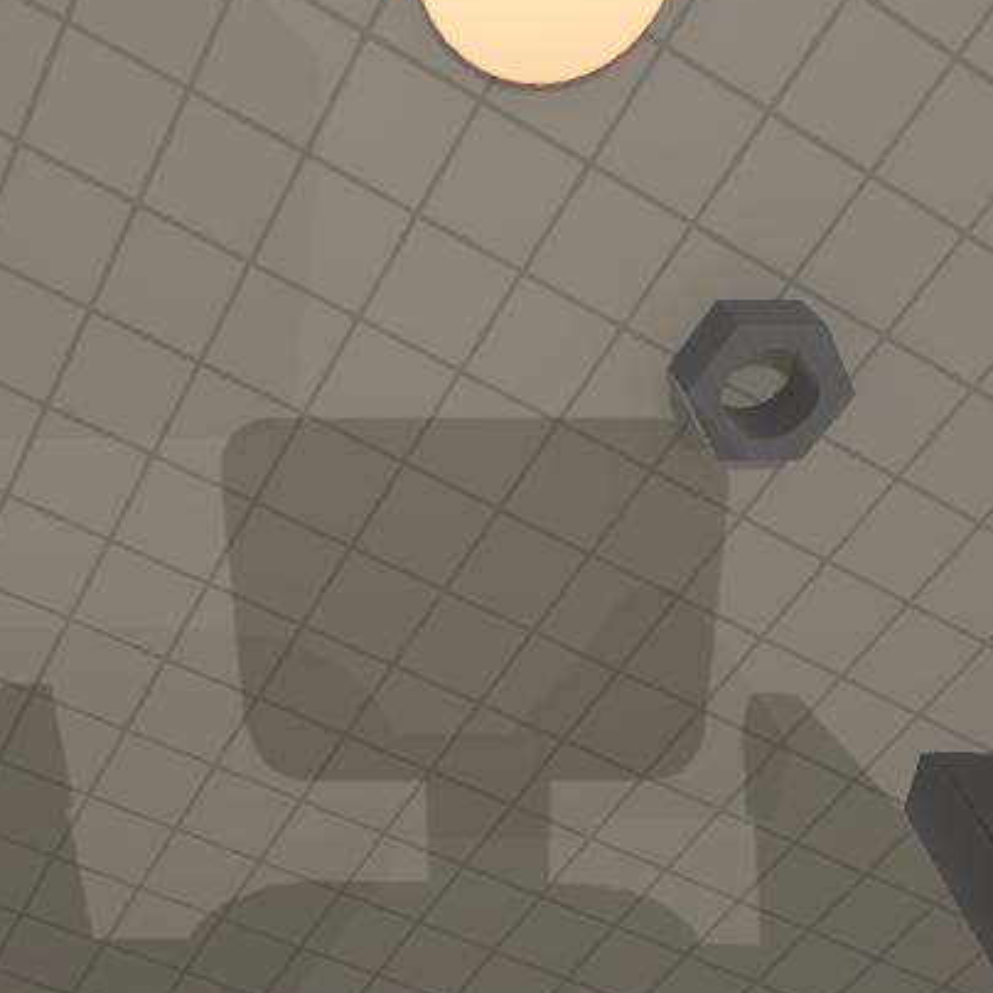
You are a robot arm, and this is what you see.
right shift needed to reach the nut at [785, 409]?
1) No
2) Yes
2)

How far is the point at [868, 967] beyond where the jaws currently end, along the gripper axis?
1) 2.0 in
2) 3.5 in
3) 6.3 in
1)

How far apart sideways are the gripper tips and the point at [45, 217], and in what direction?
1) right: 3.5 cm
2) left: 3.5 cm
2)

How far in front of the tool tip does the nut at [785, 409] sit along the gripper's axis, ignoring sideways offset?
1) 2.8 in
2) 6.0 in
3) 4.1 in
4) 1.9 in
4)

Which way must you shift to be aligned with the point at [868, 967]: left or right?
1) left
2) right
2)

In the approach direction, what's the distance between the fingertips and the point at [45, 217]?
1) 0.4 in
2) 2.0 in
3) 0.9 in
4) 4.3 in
2)

